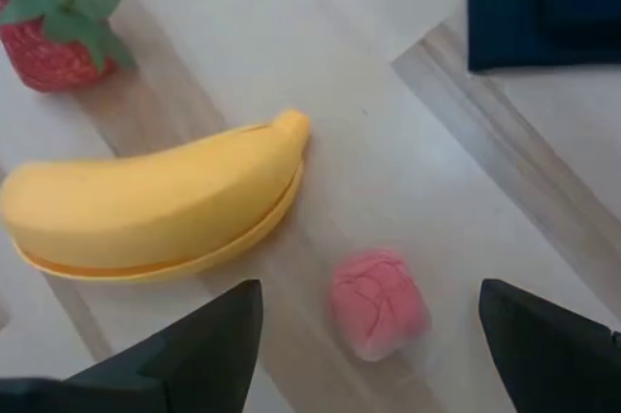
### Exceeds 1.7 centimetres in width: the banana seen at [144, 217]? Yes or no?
yes

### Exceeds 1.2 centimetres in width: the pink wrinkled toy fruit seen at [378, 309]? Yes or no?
yes

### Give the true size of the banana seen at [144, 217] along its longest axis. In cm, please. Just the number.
8.0

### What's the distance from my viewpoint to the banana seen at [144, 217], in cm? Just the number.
10.1

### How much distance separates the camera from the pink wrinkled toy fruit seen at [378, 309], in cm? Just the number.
11.5

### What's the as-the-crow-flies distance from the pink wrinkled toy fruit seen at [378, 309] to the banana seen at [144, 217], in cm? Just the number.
6.6

